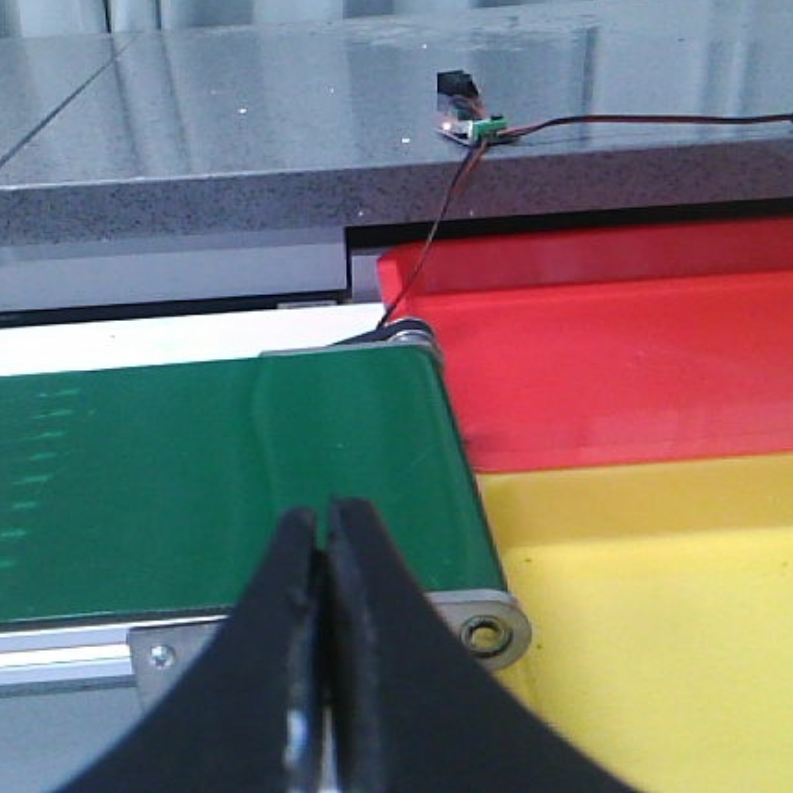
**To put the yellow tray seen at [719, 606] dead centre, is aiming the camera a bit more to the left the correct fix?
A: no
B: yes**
A

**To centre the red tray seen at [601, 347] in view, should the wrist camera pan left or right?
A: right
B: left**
A

